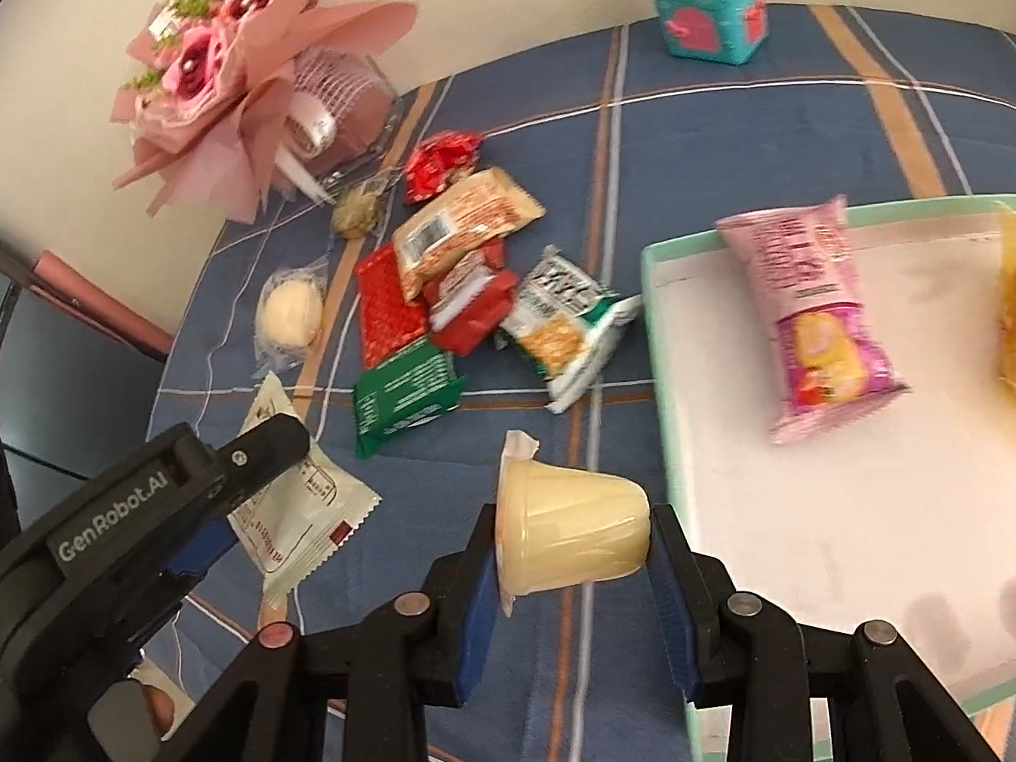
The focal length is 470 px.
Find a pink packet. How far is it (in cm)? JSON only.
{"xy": [813, 316], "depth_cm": 16.3}
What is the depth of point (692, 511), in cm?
19.3
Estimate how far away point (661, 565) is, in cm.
9.4
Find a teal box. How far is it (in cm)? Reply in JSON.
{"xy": [711, 7], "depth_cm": 24.1}
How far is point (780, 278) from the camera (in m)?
0.173
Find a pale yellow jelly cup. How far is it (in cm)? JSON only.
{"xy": [575, 527], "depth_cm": 10.4}
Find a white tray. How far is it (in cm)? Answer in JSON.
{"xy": [866, 527], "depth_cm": 16.3}
